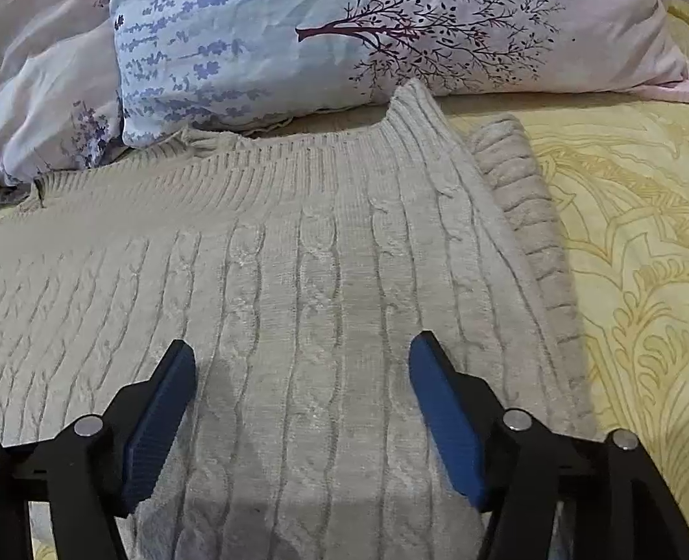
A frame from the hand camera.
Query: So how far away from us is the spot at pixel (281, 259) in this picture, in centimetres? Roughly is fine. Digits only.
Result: 15
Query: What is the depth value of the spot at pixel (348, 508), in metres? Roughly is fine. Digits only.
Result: 0.10
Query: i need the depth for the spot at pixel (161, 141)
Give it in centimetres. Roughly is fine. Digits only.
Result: 24
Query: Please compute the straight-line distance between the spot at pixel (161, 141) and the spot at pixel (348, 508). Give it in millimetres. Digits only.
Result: 250
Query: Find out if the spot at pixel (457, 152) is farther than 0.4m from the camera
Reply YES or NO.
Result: NO
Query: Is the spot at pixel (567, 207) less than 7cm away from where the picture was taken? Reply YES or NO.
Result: NO
